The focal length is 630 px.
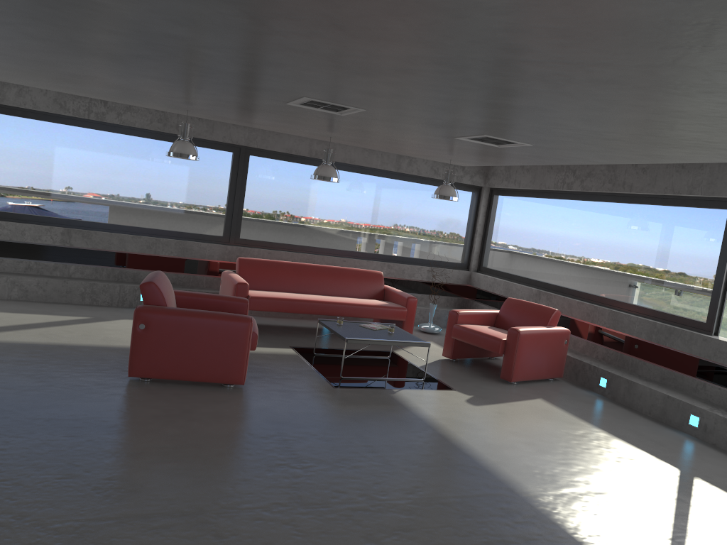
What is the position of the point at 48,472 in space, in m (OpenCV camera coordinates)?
(-1.86, 1.18, 3.72)

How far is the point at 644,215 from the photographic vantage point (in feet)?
25.9

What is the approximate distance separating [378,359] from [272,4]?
5.43 m

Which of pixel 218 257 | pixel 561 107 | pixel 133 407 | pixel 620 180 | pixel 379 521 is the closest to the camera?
pixel 379 521

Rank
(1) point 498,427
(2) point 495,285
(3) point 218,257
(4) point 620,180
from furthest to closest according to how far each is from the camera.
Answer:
(2) point 495,285 > (3) point 218,257 > (4) point 620,180 > (1) point 498,427

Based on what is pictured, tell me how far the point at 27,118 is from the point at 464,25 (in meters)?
7.41

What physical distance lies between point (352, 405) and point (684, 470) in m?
2.87

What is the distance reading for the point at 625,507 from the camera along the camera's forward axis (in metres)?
4.38

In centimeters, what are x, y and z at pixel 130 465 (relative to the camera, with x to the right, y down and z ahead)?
(-147, 121, 396)

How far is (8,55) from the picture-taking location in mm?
5285

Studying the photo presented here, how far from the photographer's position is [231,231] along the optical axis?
946 cm

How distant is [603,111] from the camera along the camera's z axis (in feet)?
13.5

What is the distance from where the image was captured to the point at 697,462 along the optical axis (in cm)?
556

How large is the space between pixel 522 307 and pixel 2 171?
23.2 ft

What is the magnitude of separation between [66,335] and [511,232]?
6.84m

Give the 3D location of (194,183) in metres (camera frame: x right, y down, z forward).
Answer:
(-2.48, -1.30, 9.22)

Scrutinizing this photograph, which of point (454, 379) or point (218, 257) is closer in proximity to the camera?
point (454, 379)

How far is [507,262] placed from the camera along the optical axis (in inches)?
410

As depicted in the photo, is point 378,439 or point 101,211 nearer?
point 378,439

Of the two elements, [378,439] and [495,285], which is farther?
[495,285]

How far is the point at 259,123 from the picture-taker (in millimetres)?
7732

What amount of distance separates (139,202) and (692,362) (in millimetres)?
7369

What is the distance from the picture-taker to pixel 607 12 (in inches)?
91.9
